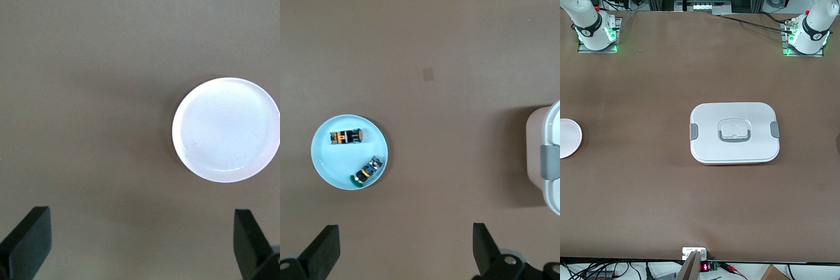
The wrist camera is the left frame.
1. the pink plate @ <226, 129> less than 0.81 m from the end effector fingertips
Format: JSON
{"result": true}
